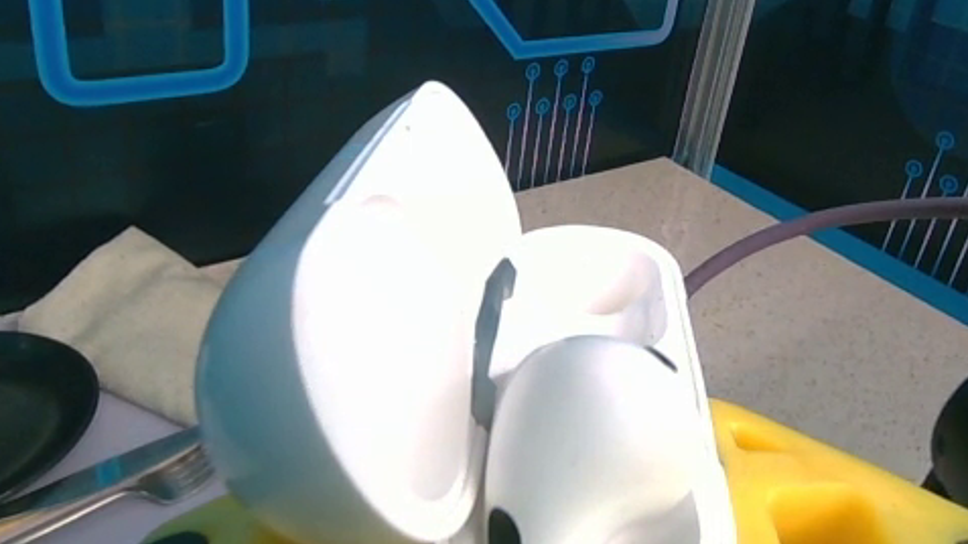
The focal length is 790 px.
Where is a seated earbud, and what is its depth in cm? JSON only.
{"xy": [595, 435], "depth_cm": 6.2}
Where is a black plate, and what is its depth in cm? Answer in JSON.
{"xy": [5, 396], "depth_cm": 44.9}
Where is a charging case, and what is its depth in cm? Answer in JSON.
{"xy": [366, 340], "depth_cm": 6.1}
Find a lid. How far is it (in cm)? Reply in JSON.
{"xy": [406, 244], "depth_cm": 7.2}
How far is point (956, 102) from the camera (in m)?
0.745
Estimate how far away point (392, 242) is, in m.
0.070
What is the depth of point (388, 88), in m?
0.669
